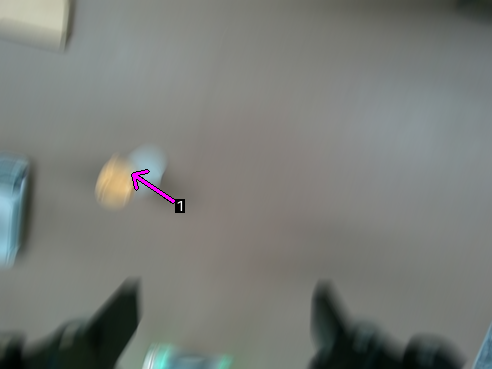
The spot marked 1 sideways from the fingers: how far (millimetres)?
163 left
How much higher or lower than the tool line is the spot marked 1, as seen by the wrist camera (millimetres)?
42 up
